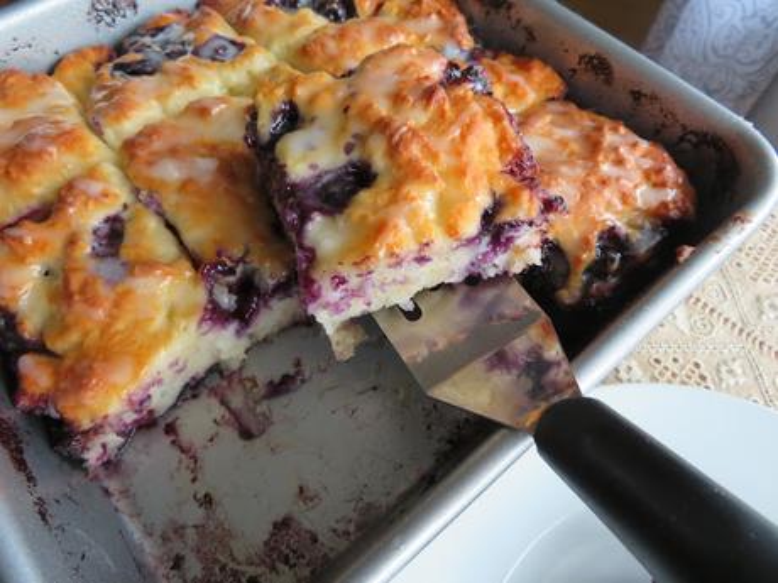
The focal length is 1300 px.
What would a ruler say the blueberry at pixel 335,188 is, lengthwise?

I make the blueberry at pixel 335,188 about 0.7 inches.

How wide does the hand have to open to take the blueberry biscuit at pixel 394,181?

Something like 2.9 inches.

